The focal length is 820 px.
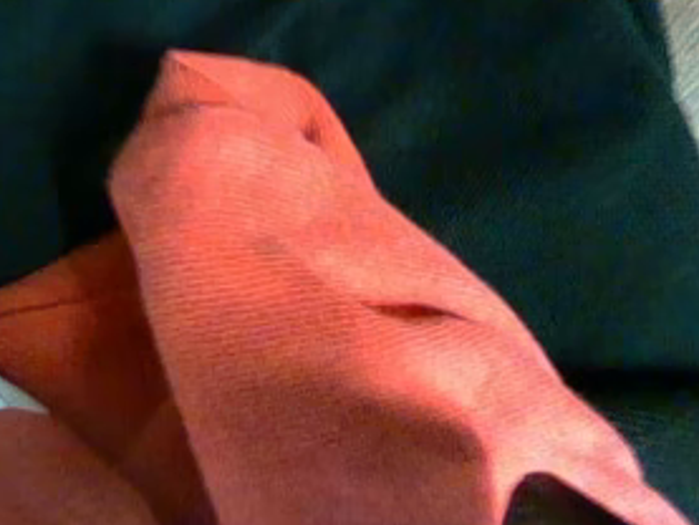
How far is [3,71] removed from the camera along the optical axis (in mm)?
125

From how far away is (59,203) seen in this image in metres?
0.13

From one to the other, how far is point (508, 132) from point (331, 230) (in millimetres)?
39

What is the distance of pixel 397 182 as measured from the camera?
136mm

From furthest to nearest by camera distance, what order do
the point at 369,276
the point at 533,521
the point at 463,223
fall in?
the point at 463,223 > the point at 369,276 > the point at 533,521

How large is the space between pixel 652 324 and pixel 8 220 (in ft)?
0.36

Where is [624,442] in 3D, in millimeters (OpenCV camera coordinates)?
(39, 26, 129)

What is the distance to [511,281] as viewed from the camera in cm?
14.2

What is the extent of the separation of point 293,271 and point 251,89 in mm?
30

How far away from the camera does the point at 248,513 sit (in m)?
0.11

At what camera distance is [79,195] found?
0.13 m

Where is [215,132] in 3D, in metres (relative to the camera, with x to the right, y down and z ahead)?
(-0.019, -0.018, 0.112)

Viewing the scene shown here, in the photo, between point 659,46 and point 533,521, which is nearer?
point 533,521

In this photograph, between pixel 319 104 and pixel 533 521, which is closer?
pixel 533 521

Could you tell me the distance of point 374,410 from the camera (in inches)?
4.31

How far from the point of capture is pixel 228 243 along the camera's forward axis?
0.361 ft

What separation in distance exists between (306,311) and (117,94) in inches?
2.00

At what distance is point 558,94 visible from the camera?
13.7 cm

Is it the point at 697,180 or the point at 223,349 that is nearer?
the point at 223,349

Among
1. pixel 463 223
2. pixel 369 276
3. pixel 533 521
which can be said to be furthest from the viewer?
pixel 463 223

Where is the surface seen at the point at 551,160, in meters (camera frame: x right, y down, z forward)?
(0.032, -0.017, 0.138)

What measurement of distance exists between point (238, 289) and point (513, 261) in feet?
0.17
